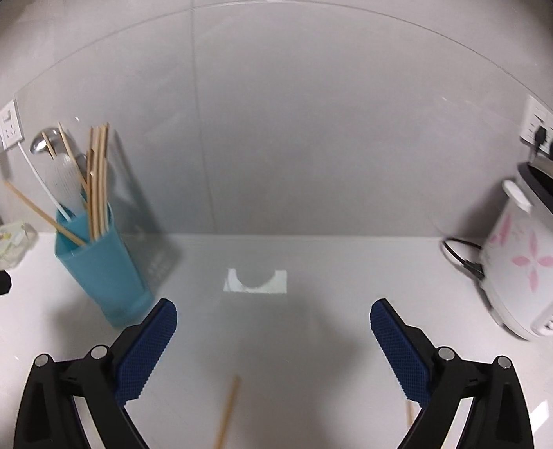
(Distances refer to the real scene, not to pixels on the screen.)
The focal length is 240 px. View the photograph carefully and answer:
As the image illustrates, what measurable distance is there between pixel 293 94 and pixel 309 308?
261mm

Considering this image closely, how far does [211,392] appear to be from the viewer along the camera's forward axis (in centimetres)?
19.9

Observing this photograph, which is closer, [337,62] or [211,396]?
[211,396]

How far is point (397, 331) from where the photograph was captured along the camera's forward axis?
0.268ft

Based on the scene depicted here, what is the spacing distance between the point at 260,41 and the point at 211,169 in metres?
0.179

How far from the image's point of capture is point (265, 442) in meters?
0.159

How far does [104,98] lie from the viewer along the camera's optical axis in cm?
23.5

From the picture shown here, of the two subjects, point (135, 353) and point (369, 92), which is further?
point (369, 92)

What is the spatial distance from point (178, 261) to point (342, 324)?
0.252 meters

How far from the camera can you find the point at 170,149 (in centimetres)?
29.3

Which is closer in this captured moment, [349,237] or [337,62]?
[337,62]

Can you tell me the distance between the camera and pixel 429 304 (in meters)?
0.280

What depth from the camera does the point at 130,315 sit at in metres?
0.254

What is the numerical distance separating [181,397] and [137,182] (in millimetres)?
301

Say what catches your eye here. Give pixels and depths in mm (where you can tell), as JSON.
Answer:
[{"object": "white label", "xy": [277, 284], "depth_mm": 316}, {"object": "white rice cooker", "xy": [525, 270]}, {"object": "loose chopstick", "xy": [222, 433], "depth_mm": 164}]

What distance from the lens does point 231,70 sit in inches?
9.18

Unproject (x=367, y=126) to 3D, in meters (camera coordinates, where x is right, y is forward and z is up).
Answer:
(0.114, 0.272, 0.125)

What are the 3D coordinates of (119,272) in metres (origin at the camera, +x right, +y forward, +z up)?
(-0.175, 0.224, -0.051)
